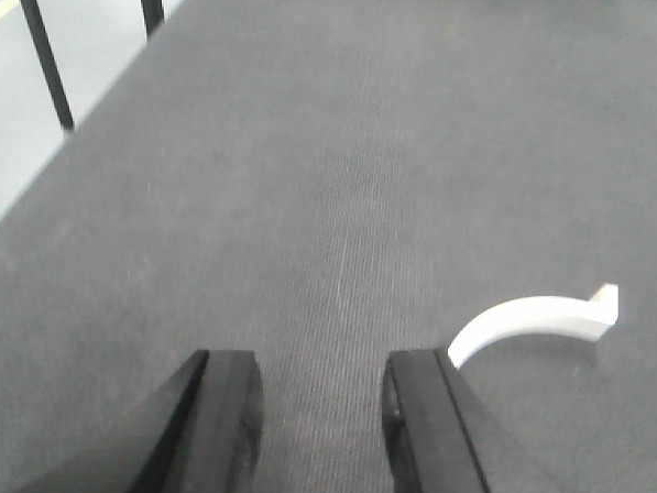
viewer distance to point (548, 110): 51.0 cm
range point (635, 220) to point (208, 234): 31.2 cm
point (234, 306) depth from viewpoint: 33.3 cm
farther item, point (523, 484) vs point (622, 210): point (622, 210)
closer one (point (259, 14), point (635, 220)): point (635, 220)
